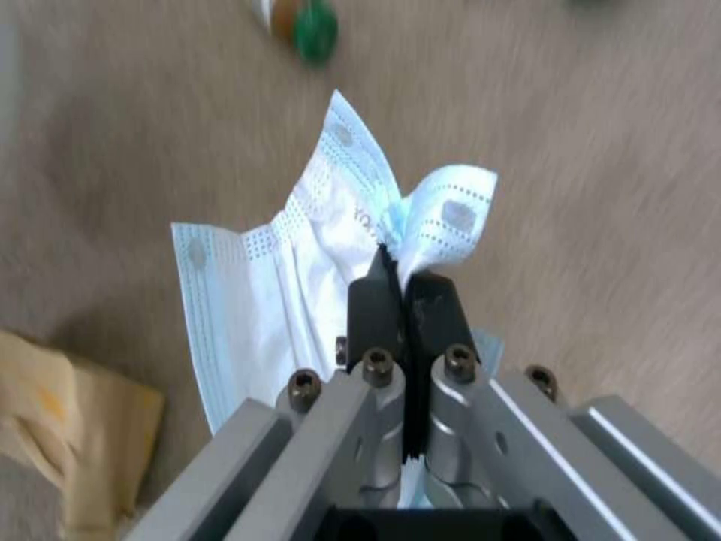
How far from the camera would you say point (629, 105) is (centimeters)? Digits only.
29.9
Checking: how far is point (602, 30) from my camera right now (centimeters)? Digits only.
30.9
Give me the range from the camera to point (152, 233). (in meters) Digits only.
0.320
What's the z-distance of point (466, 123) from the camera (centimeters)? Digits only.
30.9
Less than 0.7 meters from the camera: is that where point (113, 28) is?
yes
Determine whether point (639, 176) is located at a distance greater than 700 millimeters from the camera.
no
